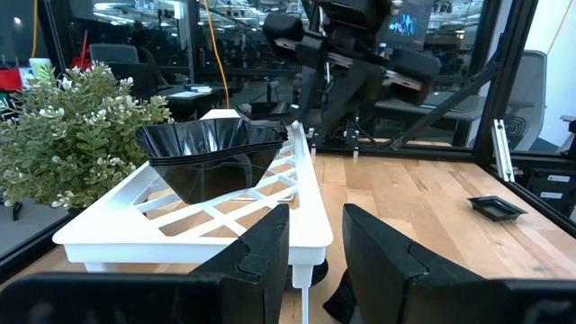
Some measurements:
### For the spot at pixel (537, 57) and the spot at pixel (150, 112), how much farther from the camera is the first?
912 millimetres

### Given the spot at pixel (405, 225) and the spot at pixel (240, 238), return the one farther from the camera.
the spot at pixel (405, 225)

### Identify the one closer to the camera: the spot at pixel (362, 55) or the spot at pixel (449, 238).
the spot at pixel (362, 55)

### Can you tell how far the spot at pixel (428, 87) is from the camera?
280 millimetres

